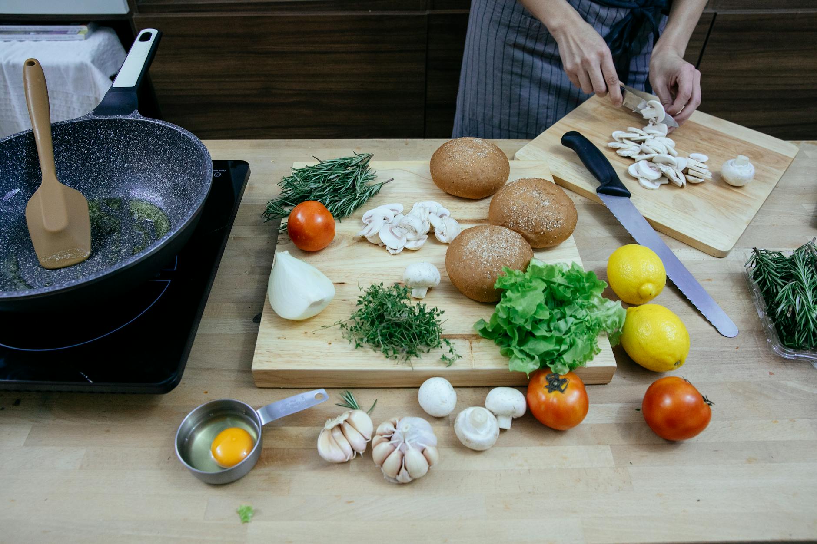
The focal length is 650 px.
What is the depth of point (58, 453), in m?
0.589
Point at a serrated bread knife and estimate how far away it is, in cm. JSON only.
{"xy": [645, 230], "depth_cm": 79.0}
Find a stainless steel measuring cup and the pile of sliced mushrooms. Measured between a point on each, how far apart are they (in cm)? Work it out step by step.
Stainless steel measuring cup: pixel (247, 418), depth ≈ 59.3 cm
Pile of sliced mushrooms: pixel (408, 225), depth ≈ 74.6 cm
Difference in the image plane ≈ 23.6 cm
Depth difference = 74.6 - 59.3 = 15.3 cm
Distance = √(difference in the image plane² + depth difference²) = √(23.6² + 15.3²) = 28.1 cm
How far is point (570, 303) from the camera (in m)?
0.643
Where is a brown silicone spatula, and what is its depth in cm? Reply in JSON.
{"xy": [52, 196], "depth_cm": 65.0}
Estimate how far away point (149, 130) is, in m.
0.714
